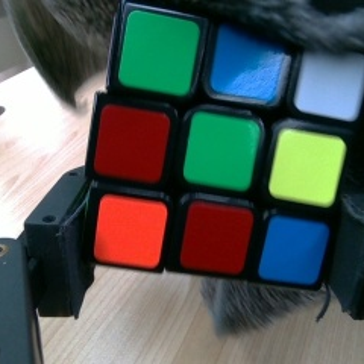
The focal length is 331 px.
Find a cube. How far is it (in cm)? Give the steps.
Location: (219, 149)
Opposite edges: (216, 186), (227, 116)
Apparent size = √((227 - 216)² + (186 - 116)²) = 71 px
Physical size ≈ 1.7 cm
Distance = focal length × physical size / apparent size = 331 × 1.7 / 71 = 7.9 cm
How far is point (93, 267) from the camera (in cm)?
9.1
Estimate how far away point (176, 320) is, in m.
0.180
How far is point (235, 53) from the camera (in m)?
0.073
